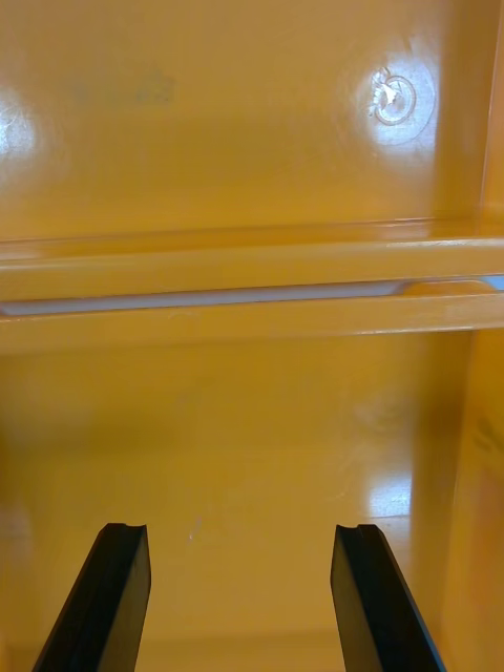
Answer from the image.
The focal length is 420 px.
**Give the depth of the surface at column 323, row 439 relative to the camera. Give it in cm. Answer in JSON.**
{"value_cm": 24}

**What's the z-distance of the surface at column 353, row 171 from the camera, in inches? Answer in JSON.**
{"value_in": 8}

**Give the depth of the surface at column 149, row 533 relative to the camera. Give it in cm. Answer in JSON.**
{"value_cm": 26}

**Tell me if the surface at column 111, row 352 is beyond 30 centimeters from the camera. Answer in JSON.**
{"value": false}

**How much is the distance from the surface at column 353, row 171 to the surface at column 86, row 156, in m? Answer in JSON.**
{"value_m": 0.13}

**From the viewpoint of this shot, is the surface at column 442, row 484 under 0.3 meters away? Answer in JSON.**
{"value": true}

